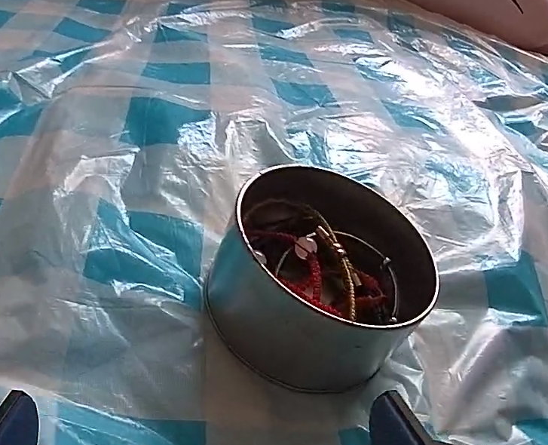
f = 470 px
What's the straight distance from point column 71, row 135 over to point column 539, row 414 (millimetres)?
310mm.
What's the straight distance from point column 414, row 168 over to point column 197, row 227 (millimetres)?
184mm.
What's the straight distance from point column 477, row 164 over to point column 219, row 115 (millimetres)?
220mm.
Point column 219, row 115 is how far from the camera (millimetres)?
311mm.
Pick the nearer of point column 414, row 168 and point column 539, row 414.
Point column 539, row 414.
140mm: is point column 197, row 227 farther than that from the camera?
Yes.
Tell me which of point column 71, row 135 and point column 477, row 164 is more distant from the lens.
Point column 477, row 164.
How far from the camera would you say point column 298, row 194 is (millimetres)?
234mm.
